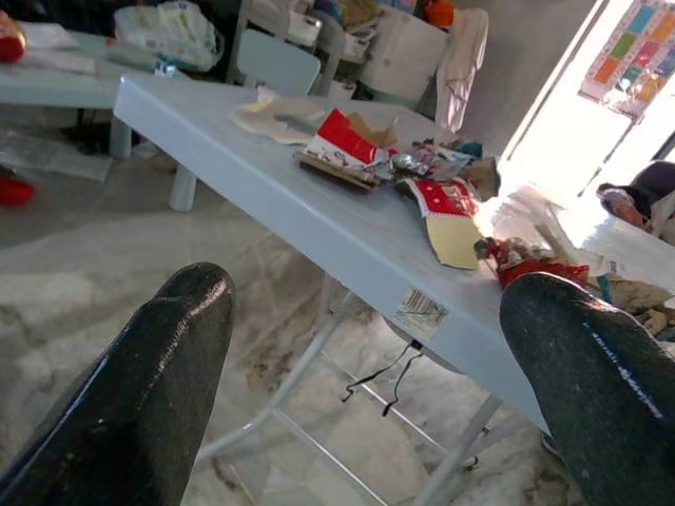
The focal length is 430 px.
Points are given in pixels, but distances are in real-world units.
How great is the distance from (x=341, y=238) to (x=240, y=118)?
0.645 ft

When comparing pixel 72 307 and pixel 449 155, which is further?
pixel 72 307

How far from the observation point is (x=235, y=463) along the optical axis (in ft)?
2.966

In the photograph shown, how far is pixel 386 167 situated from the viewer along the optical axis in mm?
450

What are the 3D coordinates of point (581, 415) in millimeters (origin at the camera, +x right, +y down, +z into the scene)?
(41, 28, 72)

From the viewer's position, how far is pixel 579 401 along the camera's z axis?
0.073 m

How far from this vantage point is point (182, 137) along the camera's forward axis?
40.2 centimetres

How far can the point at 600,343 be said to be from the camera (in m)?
0.071

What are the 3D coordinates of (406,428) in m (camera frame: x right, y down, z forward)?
(0.180, 0.481, 1.143)

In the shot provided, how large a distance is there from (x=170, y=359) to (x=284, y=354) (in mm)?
1168

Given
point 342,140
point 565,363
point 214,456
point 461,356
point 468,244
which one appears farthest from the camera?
point 214,456

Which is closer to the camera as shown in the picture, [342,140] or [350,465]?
[342,140]

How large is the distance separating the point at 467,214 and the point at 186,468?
0.372 metres

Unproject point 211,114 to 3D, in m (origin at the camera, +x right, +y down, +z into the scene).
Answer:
(-0.133, -0.141, 0.444)

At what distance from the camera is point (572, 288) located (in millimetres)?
88

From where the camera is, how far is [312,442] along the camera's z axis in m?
0.852

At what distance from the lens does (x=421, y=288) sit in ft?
1.029

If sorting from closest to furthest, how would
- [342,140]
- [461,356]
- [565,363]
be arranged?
[565,363]
[461,356]
[342,140]

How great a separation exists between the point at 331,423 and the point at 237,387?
0.251m

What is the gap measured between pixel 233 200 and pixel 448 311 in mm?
209

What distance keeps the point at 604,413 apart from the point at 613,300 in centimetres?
39.2

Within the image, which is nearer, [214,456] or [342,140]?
[342,140]

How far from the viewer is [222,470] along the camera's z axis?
34.67 inches
